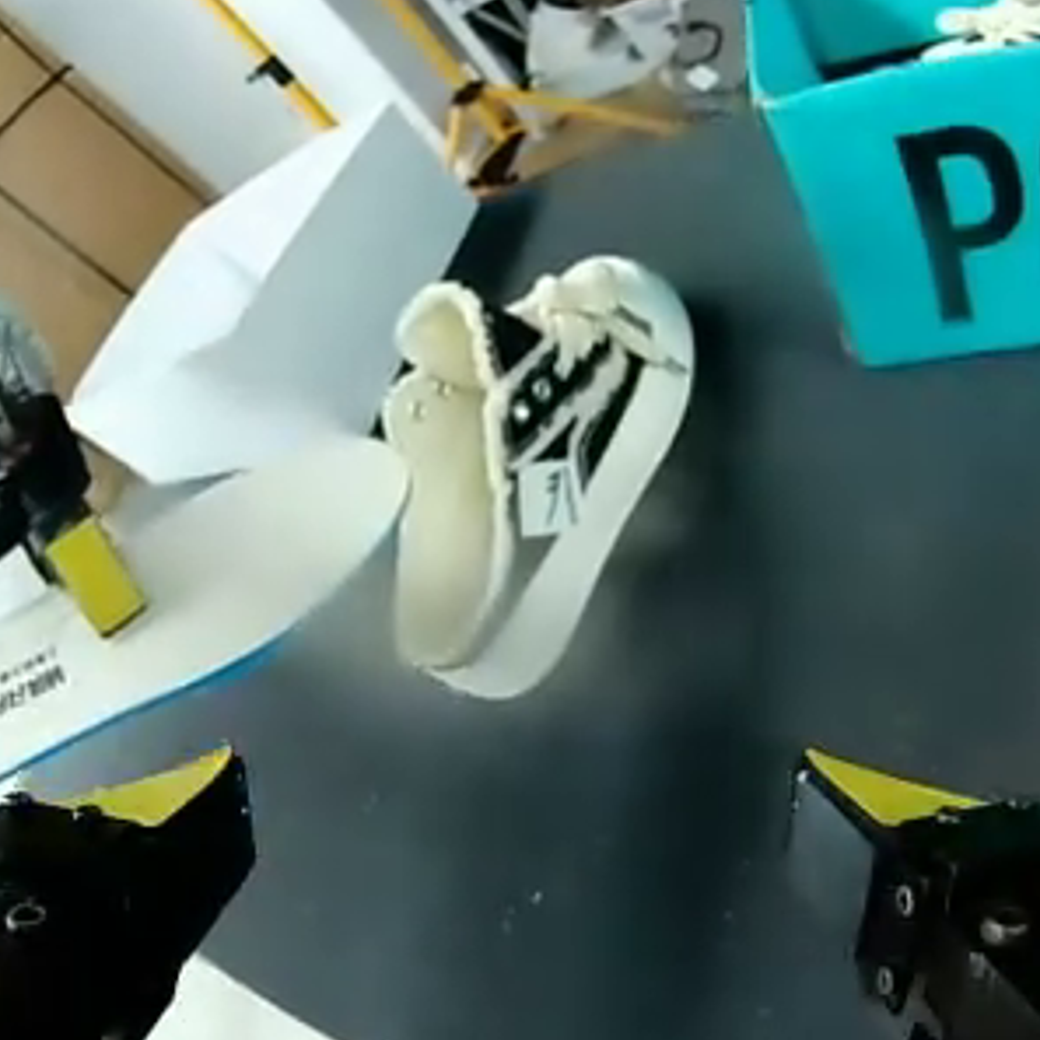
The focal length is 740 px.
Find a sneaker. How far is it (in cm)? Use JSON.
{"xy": [534, 421], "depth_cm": 33.2}
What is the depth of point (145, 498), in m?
0.77
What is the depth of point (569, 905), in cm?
28.3
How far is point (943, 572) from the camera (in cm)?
26.8
